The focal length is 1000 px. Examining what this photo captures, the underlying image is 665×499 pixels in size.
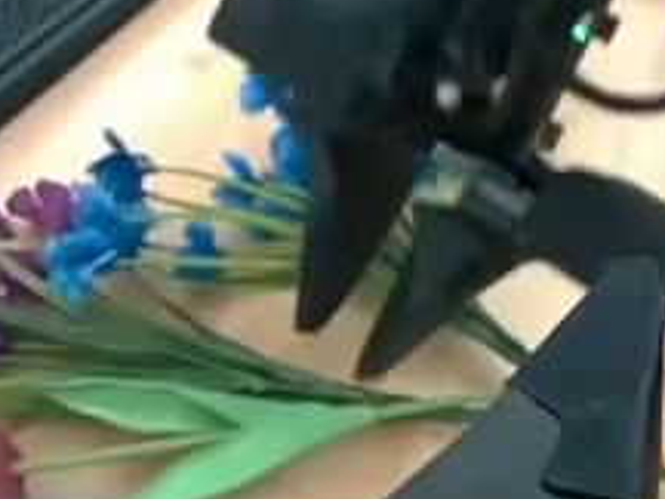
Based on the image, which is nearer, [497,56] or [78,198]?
[497,56]

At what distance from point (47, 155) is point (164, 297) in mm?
123

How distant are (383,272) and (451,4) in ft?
0.541

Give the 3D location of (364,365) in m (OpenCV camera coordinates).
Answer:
(0.012, 0.038, 0.347)

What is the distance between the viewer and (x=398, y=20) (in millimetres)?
280

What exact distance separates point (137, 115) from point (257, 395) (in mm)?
211

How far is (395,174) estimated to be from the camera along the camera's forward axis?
13.39 inches

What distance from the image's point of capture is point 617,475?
0.063m

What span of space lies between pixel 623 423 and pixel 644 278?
0.098ft

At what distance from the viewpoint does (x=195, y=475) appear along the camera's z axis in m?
0.359

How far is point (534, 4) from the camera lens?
0.924 ft

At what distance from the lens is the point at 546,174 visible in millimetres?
296

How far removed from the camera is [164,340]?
1.332 ft

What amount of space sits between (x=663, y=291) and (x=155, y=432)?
0.988 feet

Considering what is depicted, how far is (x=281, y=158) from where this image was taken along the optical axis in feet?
1.589

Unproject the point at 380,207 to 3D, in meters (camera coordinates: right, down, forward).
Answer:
(0.017, -0.014, 0.344)

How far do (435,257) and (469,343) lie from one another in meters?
0.109

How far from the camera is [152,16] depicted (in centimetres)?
61.4

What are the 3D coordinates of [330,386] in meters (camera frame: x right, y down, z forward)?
(0.001, 0.051, 0.394)
